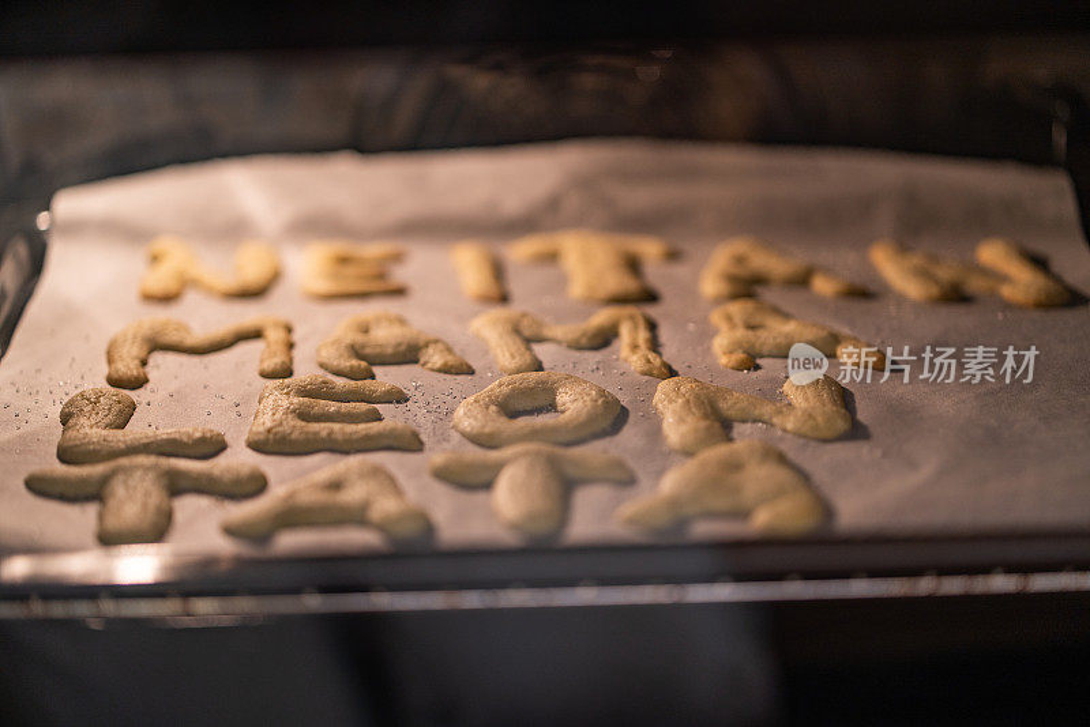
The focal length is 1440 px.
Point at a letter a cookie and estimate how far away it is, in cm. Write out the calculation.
Location: (334, 503)
Edge pixels: (222, 524), (418, 508)
Size in the image = √((418 - 222)² + (524 - 508)²) = 197 px
True size ≈ 6.4 cm
Depth = focal length · true size / size in the image = 1440 · 6.4 / 197 = 46.8 cm
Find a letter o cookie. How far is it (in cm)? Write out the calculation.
Location: (530, 398)
Edge pixels: (454, 417), (620, 405)
Size in the image = √((620 - 454)² + (417 - 405)²) = 166 px
True size ≈ 6.1 cm
Depth = focal length · true size / size in the image = 1440 · 6.1 / 166 = 52.9 cm
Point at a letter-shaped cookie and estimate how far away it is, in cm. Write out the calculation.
Location: (143, 490)
Edge pixels: (32, 490), (263, 482)
Size in the image = √((263 - 32)² + (490 - 482)²) = 231 px
True size ≈ 7.8 cm
Depth = focal length · true size / size in the image = 1440 · 7.8 / 231 = 48.6 cm
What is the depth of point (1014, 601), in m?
0.438
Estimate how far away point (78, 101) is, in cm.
62.3
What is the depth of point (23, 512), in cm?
47.8
